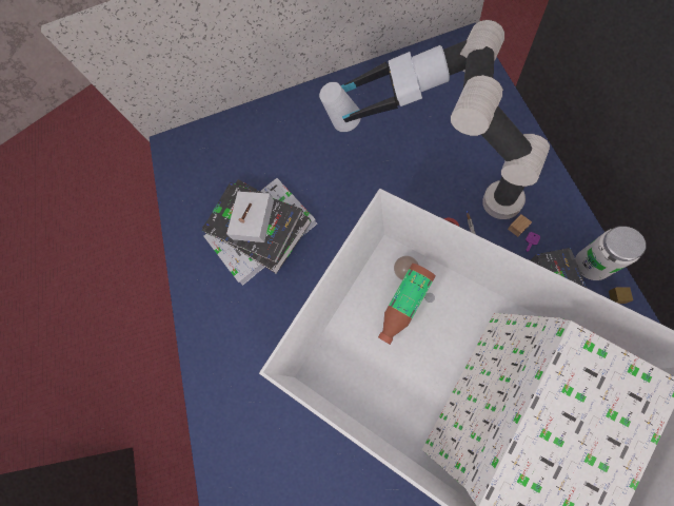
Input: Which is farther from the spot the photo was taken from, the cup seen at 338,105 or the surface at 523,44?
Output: surface at 523,44
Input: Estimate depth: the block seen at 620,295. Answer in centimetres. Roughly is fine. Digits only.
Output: 80
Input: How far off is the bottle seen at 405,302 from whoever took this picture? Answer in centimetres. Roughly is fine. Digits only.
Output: 79
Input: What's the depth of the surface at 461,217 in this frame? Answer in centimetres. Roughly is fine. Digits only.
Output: 93
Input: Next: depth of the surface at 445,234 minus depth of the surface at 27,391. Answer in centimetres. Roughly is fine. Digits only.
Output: -112
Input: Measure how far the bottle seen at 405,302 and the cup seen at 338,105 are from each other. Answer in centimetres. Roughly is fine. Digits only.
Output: 44
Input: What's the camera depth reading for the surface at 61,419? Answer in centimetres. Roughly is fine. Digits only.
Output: 180
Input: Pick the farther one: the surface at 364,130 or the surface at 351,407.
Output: surface at 364,130
